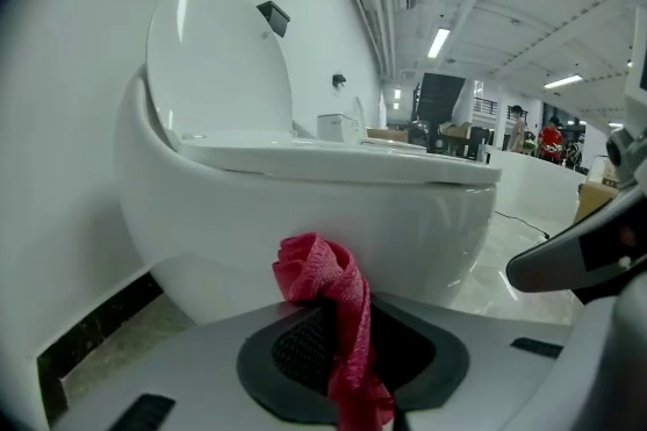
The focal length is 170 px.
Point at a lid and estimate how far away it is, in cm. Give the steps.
Position in the image: (294, 158)
Opposite edges: (339, 182), (342, 143)
Apparent size = √((342 − 339)² + (182 − 143)²) = 39 px
Actual size ≈ 2.3 cm
Depth = focal length × actual size ÷ apparent size = 170 × 2.3 ÷ 39 = 10.0 cm
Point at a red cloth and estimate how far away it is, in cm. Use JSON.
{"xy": [311, 267], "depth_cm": 8.2}
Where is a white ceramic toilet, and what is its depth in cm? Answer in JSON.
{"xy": [218, 180], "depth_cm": 10.9}
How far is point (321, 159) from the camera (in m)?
0.10
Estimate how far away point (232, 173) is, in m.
0.10
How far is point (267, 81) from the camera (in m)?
0.34
